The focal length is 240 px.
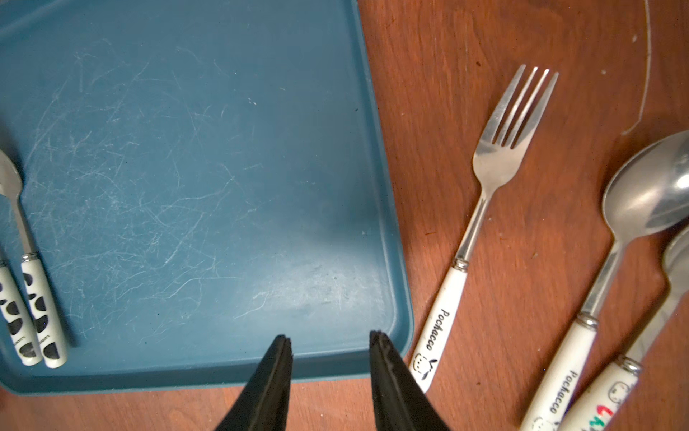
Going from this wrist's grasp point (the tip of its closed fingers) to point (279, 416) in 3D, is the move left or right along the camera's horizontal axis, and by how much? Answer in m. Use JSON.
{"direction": "left", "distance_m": 0.017}

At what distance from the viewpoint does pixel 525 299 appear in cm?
13.8

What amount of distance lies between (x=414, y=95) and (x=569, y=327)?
0.149 metres

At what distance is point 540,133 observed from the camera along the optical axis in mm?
125

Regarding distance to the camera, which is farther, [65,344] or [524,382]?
[65,344]

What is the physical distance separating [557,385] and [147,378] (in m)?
0.272

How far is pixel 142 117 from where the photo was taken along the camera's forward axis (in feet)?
0.516

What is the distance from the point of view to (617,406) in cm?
12.6

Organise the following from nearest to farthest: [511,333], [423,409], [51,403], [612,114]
[423,409] → [612,114] → [511,333] → [51,403]

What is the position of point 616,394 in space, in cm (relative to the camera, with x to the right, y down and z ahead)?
(14.6, 8.8, 12.5)

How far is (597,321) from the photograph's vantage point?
128mm

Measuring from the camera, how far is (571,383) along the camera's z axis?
0.422 ft

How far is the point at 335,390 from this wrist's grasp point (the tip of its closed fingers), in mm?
96

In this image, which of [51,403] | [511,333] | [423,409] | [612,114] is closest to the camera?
[423,409]

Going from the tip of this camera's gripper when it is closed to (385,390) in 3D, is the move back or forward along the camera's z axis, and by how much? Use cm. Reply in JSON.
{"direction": "back", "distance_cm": 1.8}

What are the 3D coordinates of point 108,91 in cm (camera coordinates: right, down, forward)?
(-14.9, -7.4, 15.9)

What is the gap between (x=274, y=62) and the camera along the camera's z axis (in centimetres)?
14.1

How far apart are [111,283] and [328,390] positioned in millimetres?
175

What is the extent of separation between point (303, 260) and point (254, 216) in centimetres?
4.0

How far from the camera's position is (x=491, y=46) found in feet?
0.404

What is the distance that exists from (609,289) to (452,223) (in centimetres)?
8.8

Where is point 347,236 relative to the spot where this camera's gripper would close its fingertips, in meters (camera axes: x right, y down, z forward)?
(0.007, -0.037, 0.053)

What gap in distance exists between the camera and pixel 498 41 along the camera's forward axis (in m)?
0.122

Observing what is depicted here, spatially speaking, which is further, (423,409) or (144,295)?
(144,295)

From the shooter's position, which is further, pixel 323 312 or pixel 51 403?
pixel 51 403

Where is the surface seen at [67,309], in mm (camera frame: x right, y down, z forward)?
(-210, 71, 189)

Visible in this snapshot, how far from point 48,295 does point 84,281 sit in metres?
0.033
